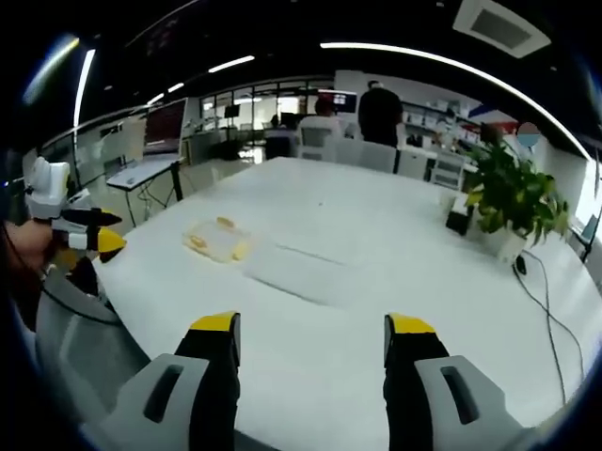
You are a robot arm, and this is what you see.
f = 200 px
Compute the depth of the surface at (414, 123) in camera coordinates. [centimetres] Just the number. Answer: 423.8
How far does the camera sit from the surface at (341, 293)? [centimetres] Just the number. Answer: 32.7
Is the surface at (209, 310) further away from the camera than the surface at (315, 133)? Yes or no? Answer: no
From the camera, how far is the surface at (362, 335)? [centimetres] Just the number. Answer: 25.6
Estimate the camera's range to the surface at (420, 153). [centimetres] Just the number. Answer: 244.7
